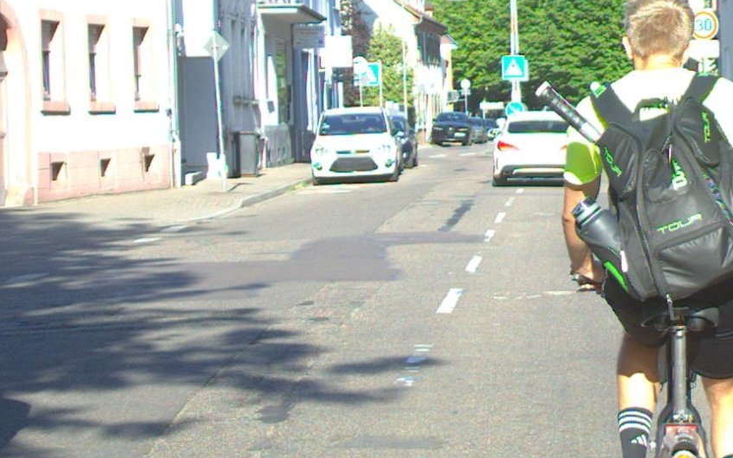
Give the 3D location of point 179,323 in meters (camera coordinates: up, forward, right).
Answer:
(-0.66, 21.05, -1.32)

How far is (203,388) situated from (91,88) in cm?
3601

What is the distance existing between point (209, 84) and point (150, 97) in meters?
9.79

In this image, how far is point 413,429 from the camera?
46.1 feet

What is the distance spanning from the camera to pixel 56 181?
49806 mm

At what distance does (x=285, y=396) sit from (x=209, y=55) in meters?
49.5

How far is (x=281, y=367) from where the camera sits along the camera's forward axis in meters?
17.1

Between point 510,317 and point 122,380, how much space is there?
492 centimetres

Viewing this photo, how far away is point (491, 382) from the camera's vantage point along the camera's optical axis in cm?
1638

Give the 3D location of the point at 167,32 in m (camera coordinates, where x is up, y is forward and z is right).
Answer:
(3.74, 56.62, -3.80)

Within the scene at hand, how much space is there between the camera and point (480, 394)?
51.1 ft

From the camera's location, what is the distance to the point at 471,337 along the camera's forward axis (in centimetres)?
1909

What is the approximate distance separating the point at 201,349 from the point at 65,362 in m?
0.89

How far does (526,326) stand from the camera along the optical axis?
20.2 metres

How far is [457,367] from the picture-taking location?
56.1ft

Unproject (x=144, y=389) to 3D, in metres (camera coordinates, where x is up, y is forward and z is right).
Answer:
(-0.87, 16.22, -1.21)

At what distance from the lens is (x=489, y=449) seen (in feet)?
43.6
